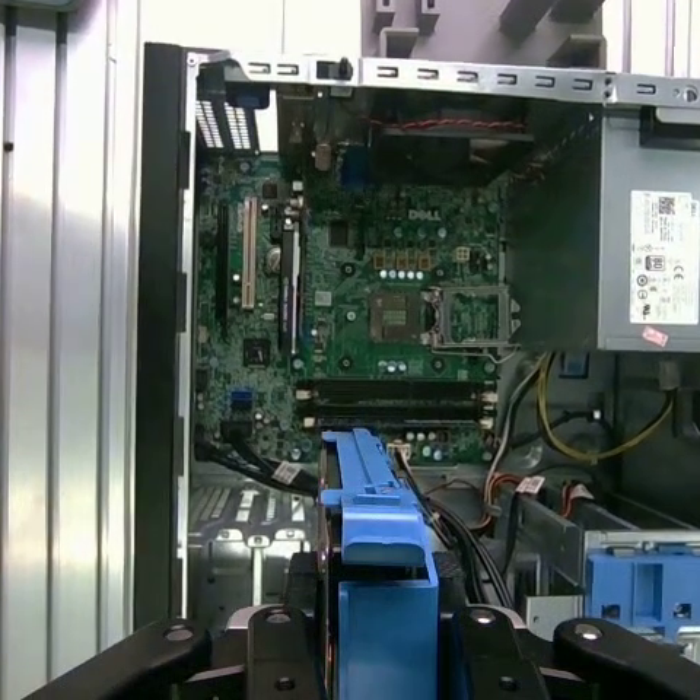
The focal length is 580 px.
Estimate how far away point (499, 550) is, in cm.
42.9
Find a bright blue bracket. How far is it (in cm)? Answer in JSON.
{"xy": [671, 589], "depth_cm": 32.8}
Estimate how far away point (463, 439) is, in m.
0.476
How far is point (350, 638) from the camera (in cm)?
12.0
